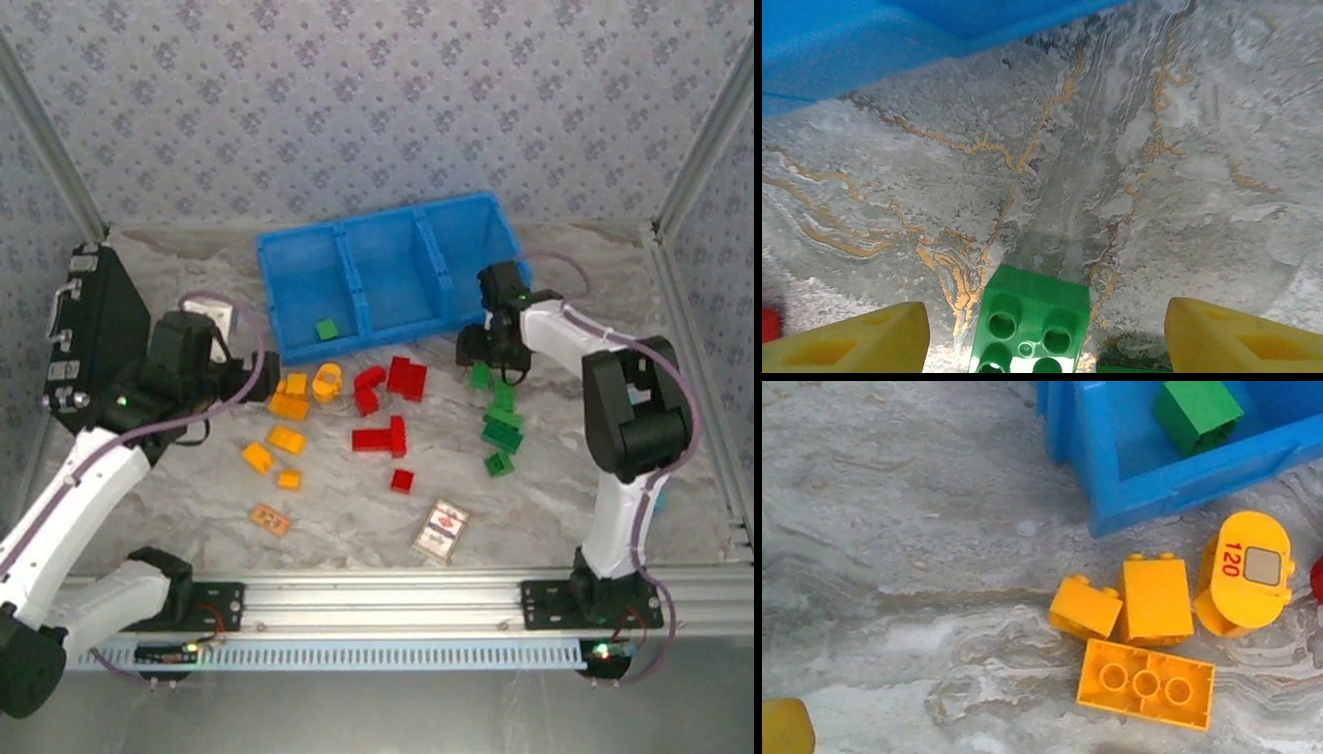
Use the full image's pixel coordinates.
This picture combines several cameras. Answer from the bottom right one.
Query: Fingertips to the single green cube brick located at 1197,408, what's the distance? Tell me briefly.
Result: Around 250 mm, I'd say.
